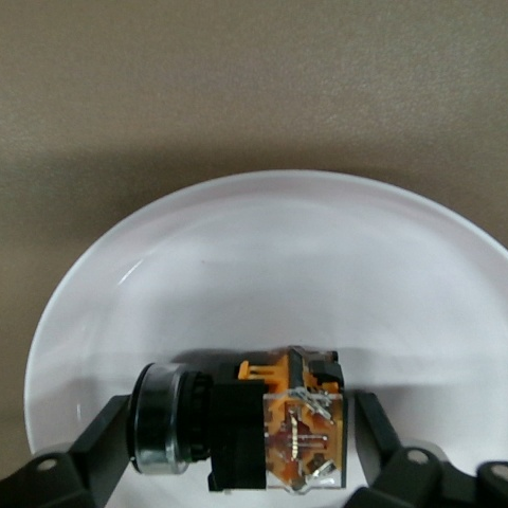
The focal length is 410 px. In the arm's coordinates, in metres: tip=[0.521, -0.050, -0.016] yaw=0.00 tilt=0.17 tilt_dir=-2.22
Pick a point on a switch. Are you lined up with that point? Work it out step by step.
Switch: pixel (248, 422)
Spot straight below the gripper: (244, 404)
Offset right in the image ≈ 0.007 m
Offset up in the image ≈ 0.015 m, ignoring height (the point only appears below the landing spot because of the viewpoint)
Image right, in the arm's axes = (cos(yaw), sin(yaw)) = (cos(0.00), sin(0.00)) = (1.000, 0.000)
Image up, in the arm's axes = (-sin(yaw), cos(yaw)) = (0.000, 1.000)
Move = offset right × image right + offset up × image up = 0.007 × (1.000, 0.000) + 0.015 × (0.000, 1.000) = (0.007, 0.015) m
Goal = tip + move = (0.521, -0.050) + (0.007, 0.015) = (0.528, -0.035) m
Length of the move = √(0.007² + 0.015²) = 0.017 m
Lined up (within 0.02 m)? 0.017 < 0.02, so yes
